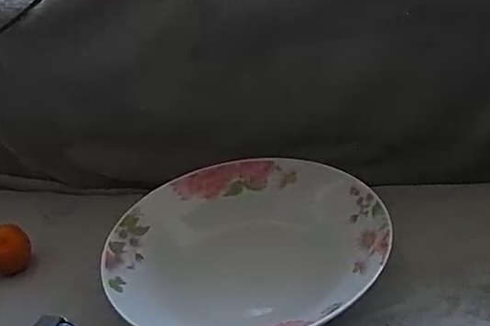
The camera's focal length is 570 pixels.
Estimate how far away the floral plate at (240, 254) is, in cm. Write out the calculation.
True span ≈ 17.6 cm
Edges: (103, 282), (390, 224)
Span in the image = sqrt((390 - 103)^2 + (282 - 224)^2) = 293 px
Depth = focal length * true span / span in the image = 570 * 17.6 / 293 = 34.2 cm
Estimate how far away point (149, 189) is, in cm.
45.5
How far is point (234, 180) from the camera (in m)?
0.41
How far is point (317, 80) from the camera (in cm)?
39.1
